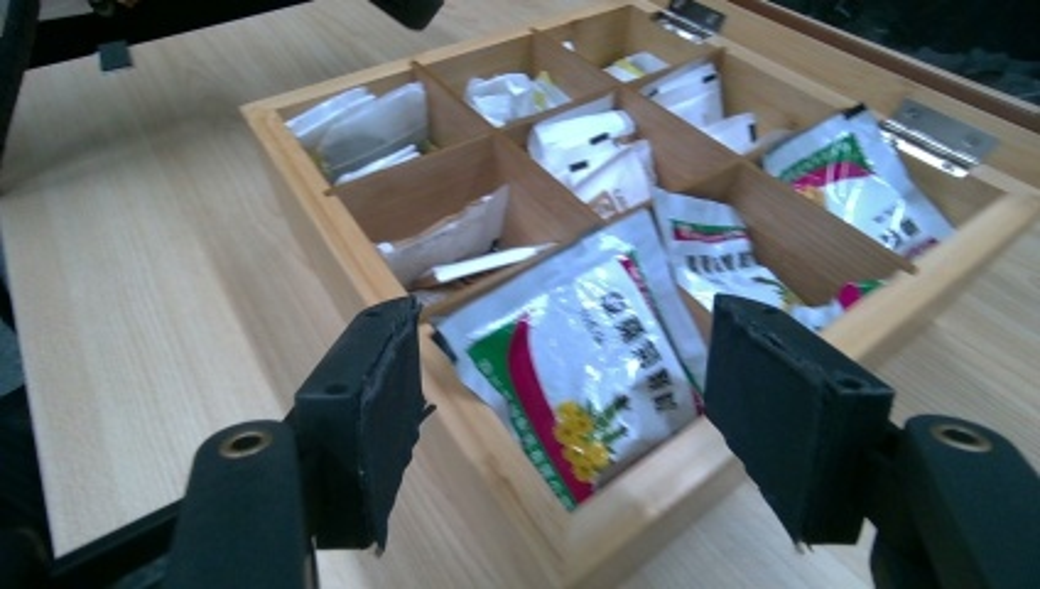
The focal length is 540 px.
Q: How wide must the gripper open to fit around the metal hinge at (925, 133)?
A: 2.0 centimetres, roughly.
